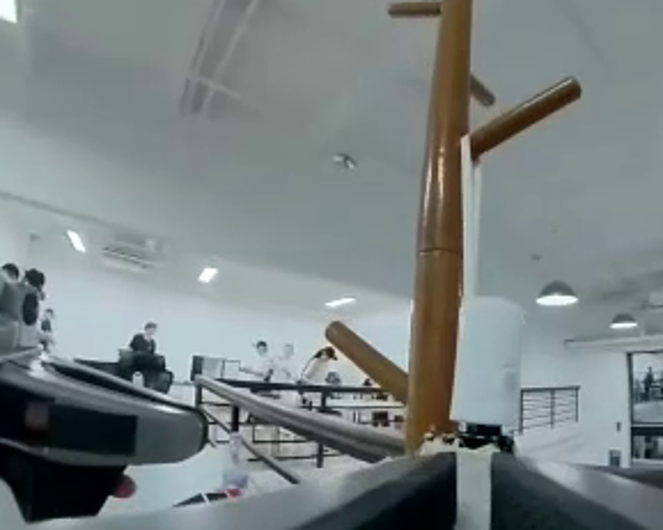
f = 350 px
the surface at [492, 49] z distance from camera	2.37 meters.
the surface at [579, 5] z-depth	1.74 meters.
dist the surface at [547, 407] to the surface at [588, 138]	5.57 meters.
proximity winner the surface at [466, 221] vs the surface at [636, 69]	The surface at [466, 221].
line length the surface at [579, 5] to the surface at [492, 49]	0.77 meters.
